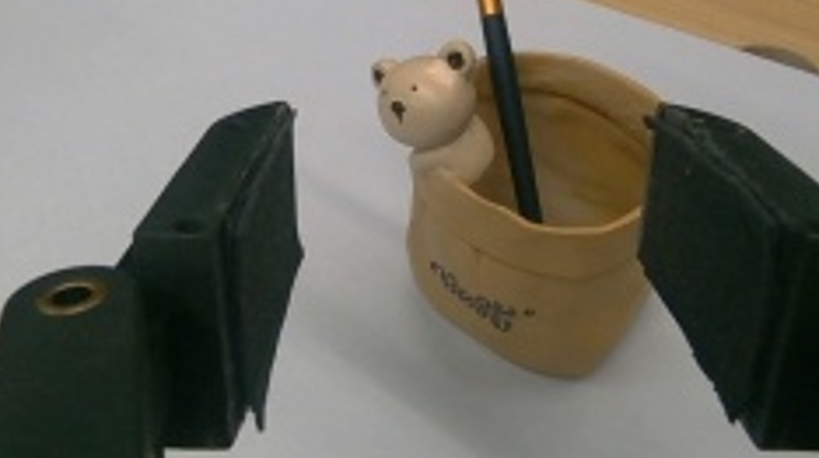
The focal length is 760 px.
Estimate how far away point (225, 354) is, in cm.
7.9
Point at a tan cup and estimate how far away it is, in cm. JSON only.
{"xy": [540, 288], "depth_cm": 21.1}
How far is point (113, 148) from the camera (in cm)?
34.7
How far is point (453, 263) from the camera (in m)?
0.230
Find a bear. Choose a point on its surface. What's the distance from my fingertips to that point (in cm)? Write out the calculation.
Where the fingertips would meet: pixel (471, 191), depth ≈ 11.2 cm
Bear: pixel (425, 85), depth ≈ 20.2 cm
Ahead = object depth − fingertip depth = 20.2 − 11.2 = 9.0 cm
Right of the fingertips ≈ -0.5 cm
Down from the fingertips ≈ -2.3 cm
Distance = √(ahead² + right² + down²) = √(9.0² + (-0.5)² + (-2.3)²) = 9.3 cm
